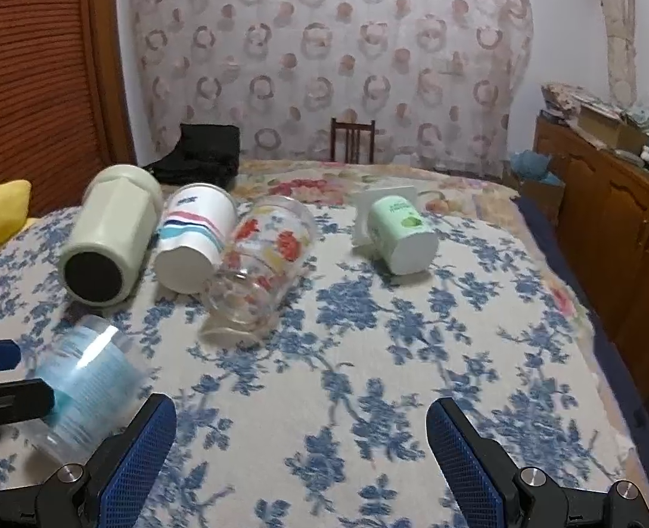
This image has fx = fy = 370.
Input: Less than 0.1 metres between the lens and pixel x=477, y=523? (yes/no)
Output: yes
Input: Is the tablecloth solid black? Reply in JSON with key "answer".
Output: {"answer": "no"}
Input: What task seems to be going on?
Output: A robot seems to be handling cups and bottles on a table.
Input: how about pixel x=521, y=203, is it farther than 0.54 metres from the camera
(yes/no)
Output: yes
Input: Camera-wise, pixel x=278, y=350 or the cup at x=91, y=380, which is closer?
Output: cup at x=91, y=380
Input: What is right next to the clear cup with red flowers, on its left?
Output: A white cup with coloured stripes
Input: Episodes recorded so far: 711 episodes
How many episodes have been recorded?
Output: 711 episodes
